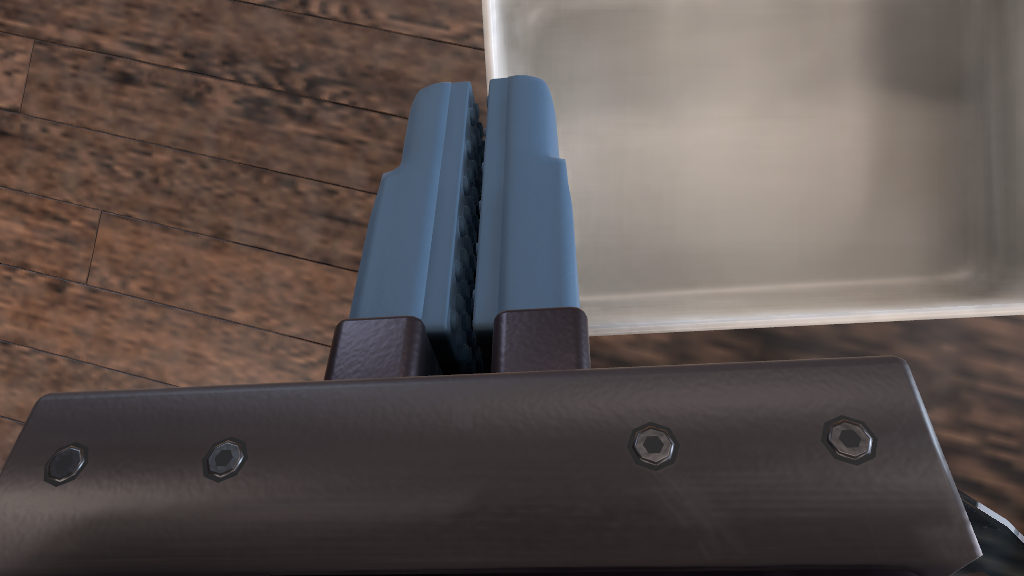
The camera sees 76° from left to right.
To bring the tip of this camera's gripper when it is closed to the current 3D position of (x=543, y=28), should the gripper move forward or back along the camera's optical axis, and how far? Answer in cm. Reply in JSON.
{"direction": "forward", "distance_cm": 3.6}

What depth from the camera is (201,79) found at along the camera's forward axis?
3.325ft

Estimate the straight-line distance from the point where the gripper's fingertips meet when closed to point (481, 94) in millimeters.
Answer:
878

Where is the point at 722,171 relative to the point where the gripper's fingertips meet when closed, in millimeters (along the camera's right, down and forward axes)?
(55, -3, 32)

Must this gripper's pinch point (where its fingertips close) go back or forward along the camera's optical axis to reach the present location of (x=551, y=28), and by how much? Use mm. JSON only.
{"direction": "forward", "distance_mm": 36}

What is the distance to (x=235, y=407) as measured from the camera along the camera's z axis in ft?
0.234

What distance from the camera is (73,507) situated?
0.218 ft

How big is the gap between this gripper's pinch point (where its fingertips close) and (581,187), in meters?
0.042

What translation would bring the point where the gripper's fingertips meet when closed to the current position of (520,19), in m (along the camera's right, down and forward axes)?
(0.005, -0.042, 0.035)

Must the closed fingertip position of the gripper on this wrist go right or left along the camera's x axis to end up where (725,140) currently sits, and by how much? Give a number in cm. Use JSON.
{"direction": "right", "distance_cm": 5.5}

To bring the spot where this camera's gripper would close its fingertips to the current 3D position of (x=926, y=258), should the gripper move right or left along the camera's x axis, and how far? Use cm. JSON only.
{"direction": "right", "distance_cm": 10.2}

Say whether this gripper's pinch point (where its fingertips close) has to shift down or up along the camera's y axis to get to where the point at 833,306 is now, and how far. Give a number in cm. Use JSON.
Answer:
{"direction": "down", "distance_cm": 2.9}

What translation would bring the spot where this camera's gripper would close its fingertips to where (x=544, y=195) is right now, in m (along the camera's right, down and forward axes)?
(0.008, 0.012, -0.035)

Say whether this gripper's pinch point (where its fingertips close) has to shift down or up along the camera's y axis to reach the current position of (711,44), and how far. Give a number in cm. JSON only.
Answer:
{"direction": "up", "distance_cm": 3.4}

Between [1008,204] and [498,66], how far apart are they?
0.388 ft

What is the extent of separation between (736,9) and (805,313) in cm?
7.8

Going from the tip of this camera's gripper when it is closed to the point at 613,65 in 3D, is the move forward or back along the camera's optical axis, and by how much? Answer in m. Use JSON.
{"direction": "forward", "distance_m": 0.035}

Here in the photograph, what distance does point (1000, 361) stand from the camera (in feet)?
0.676

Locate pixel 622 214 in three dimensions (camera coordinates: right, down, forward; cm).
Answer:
(2.8, -1.8, 16.4)

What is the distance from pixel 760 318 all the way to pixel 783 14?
0.080 metres
